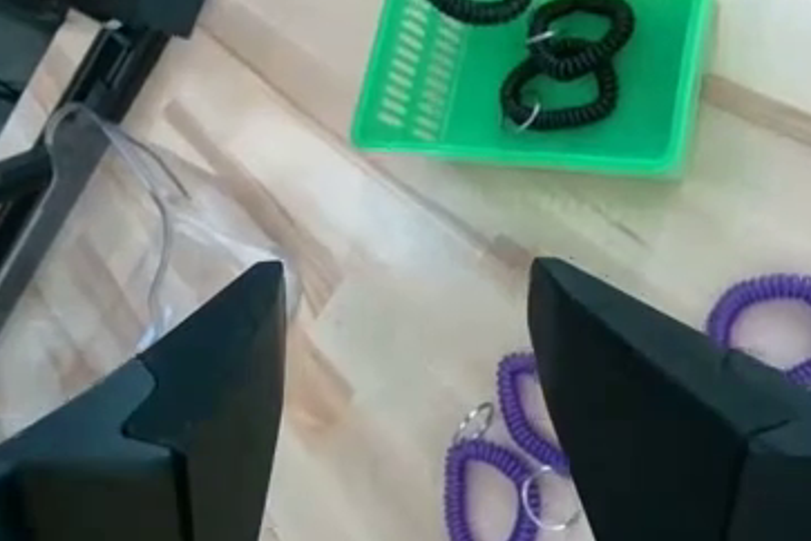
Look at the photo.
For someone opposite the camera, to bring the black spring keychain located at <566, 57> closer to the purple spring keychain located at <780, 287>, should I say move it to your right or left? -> Left
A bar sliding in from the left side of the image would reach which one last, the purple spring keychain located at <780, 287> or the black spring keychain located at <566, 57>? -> The purple spring keychain
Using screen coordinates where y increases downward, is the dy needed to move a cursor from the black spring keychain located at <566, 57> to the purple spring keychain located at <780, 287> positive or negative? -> Positive
